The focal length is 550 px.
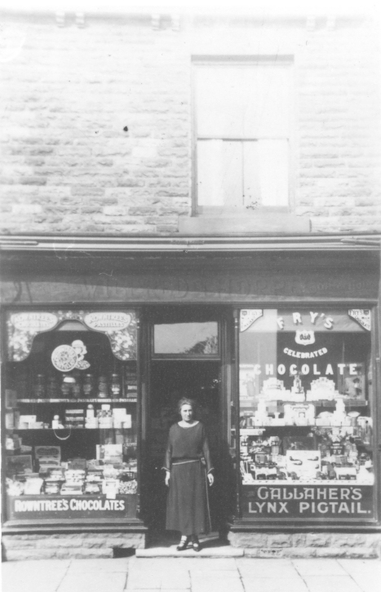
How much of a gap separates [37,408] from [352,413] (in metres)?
3.97

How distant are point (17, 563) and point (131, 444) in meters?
1.84

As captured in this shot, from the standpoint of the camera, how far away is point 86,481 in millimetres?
6914

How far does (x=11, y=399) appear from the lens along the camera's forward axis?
6.92 meters

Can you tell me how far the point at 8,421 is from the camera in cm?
688

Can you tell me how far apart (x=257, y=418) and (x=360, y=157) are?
352cm

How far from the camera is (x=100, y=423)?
6984 millimetres

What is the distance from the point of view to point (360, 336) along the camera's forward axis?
7012 mm

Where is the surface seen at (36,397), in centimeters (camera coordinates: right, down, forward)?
(-194, 128, 695)

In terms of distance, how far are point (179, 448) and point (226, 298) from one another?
1.93m

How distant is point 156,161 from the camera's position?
6883 millimetres

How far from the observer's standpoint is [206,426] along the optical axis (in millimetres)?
7227

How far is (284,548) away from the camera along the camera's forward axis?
6.60 meters

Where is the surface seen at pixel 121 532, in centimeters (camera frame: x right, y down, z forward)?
(-82, 283, 660)

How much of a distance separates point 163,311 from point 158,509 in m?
2.60

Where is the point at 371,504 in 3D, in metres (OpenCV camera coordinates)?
(2.21, 2.55, 6.75)

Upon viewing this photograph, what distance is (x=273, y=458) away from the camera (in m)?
7.01

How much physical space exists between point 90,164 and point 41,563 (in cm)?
476
